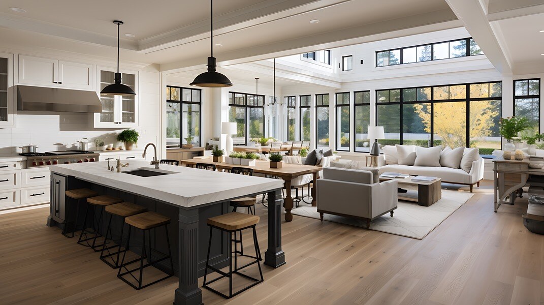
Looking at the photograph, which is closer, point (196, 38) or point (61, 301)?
point (61, 301)

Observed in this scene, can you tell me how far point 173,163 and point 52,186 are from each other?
2501mm

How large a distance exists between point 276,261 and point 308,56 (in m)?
9.20

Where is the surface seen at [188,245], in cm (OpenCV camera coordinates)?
(-67, 75, 279)

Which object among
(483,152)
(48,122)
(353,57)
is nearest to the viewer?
(48,122)

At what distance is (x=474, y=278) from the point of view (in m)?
3.33

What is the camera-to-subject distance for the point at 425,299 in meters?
2.94

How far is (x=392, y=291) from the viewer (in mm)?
3076

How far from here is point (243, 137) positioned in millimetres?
12695

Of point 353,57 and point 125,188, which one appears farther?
point 353,57

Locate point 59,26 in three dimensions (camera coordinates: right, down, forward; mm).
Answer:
(-3401, -2017, 5586)

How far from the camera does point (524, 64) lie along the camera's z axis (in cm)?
866

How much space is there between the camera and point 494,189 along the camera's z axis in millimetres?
5883

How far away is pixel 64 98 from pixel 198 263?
5015mm

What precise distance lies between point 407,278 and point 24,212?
19.7ft

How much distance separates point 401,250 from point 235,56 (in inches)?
183

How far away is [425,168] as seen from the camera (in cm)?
841

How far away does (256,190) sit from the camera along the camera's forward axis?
339 cm

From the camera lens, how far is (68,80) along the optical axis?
22.2ft

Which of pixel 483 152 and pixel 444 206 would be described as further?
pixel 483 152

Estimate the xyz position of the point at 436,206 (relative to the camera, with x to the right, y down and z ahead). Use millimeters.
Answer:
(2991, 983, 6352)

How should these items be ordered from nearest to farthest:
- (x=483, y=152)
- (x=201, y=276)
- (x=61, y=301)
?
1. (x=61, y=301)
2. (x=201, y=276)
3. (x=483, y=152)

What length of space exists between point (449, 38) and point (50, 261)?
10850mm
